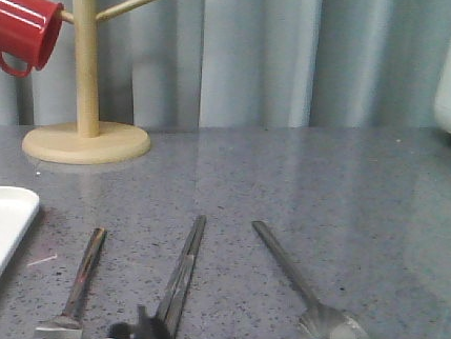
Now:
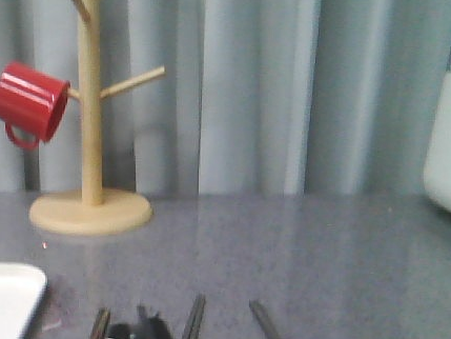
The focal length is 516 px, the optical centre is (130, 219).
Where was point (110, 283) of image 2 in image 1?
[107, 206]
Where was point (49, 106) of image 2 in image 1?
[41, 28]
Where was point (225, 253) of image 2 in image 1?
[227, 179]
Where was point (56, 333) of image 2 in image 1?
[49, 250]
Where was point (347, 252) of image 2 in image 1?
[354, 178]
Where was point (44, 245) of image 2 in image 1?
[38, 173]
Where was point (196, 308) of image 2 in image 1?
[196, 228]
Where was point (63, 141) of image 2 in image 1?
[57, 73]
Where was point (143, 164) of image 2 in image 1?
[141, 97]
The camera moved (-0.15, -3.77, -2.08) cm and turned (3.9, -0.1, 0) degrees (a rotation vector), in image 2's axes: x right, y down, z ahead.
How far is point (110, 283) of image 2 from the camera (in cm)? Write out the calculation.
Match in image 1: (107, 206)
Lens distortion: small
Without the rotation = (107, 206) rotated by (-3.9, 0.1, 0) degrees = (108, 241)
Parallax in y = 241 - 283 = -42 px
Pixels from centre = 241 - 219 = 22 px
Depth = (focal length * move down - pixels from centre * move ahead) / parallax = (516 * (-3.77) - 22 * (-2.08)) / (-42) = (-1945.32 - (-45.76)) / (-42) = -1899.56 / (-42) = 45.2 cm
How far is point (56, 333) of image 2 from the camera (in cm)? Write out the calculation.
Match in image 1: (49, 250)
Lens distortion: small
Without the rotation = (49, 250) rotated by (-3.9, 0.1, 0) degrees = (49, 285)
Parallax in y = 285 - 333 = -48 px
Pixels from centre = 285 - 219 = 66 px
Depth = (focal length * move down - pixels from centre * move ahead) / parallax = (516 * (-3.77) - 66 * (-2.08)) / (-48) = (-1945.32 - (-137.28)) / (-48) = -1808.04 / (-48) = 37.7 cm
